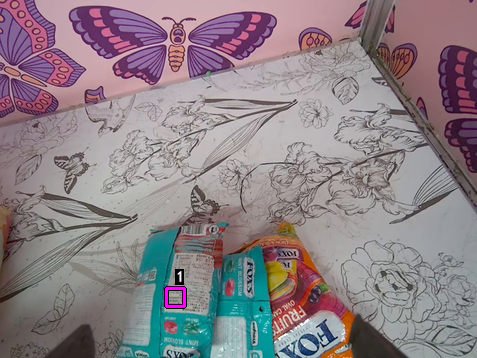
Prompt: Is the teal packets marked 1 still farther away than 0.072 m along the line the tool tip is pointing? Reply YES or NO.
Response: YES.

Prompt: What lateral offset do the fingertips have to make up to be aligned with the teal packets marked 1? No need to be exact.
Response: Left 0.05 m.

